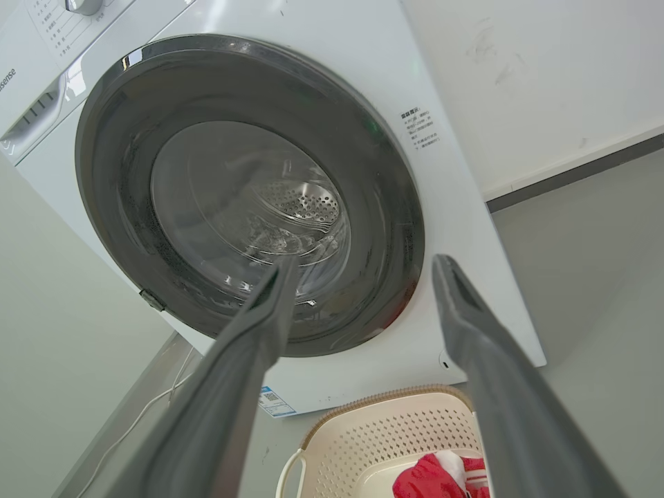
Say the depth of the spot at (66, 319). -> roughly 115.8 cm
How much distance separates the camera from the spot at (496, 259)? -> roughly 45.9 cm
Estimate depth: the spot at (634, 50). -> roughly 73.7 cm
